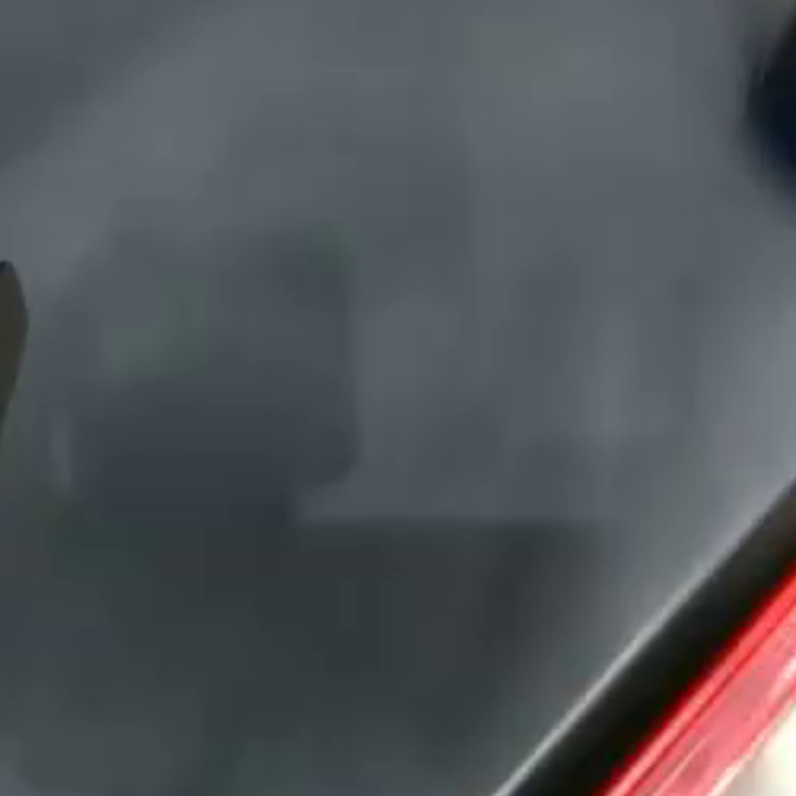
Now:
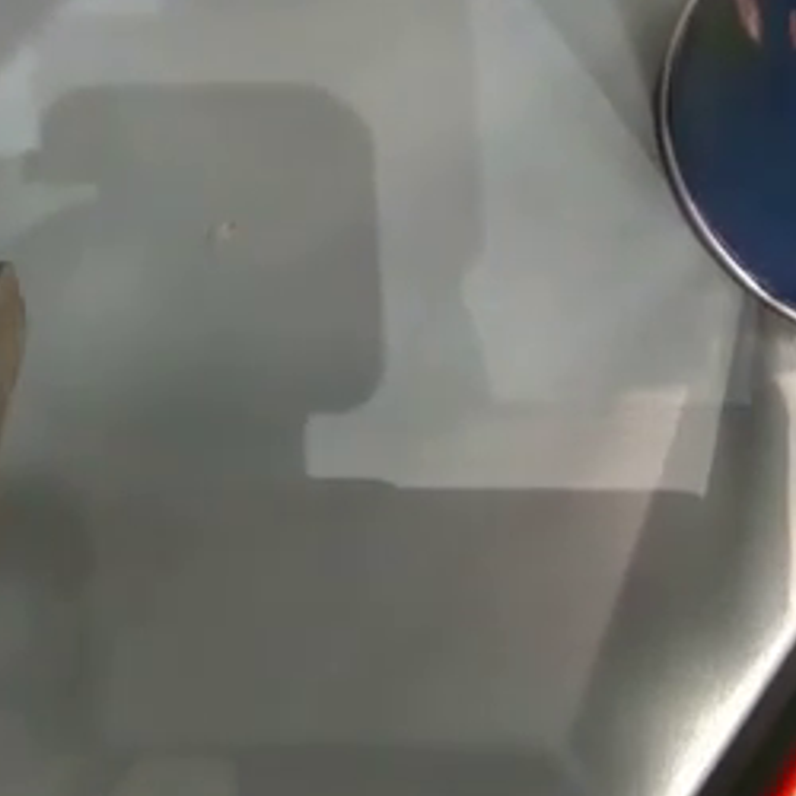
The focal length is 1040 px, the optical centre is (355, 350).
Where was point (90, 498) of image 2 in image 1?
[343, 252]
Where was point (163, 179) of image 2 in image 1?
[420, 40]
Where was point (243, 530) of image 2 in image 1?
[456, 292]
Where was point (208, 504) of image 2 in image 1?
[431, 270]
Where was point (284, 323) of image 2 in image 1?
[502, 151]
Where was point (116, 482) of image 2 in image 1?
[363, 244]
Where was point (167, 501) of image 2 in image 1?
[400, 263]
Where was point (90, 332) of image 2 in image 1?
[354, 138]
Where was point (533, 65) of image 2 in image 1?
out of view
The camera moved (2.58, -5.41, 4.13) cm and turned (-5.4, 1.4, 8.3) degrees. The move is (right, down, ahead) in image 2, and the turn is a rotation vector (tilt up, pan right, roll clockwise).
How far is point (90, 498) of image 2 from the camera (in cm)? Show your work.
Same point in image 1: (343, 252)
Lens distortion: small
Without the rotation = (343, 252) rotated by (5.4, -1.4, -8.3) degrees = (296, 157)
Parallax in y = 157 - 498 = -341 px
Pixels from centre = 157 - 350 = -193 px
Depth = (focal length · move down - pixels from centre · move ahead) / parallax = (1040 · (-5.41) - (-193) · 4.13) / (-341) = (-5626.4 - (-797.09)) / (-341) = -4829.31 / (-341) = 14.2 cm
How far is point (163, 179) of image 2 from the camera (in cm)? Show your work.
Same point in image 1: (420, 40)
Lens distortion: small
Without the rotation = (420, 40) rotated by (5.4, -1.4, -8.3) degrees = (342, -74)
Parallax in y = -74 - 179 = -253 px
Pixels from centre = -74 - 350 = -424 px
Depth = (focal length · move down - pixels from centre · move ahead) / parallax = (1040 · (-5.41) - (-424) · 4.13) / (-253) = (-5626.4 - (-1751.12)) / (-253) = -3875.28 / (-253) = 15.3 cm
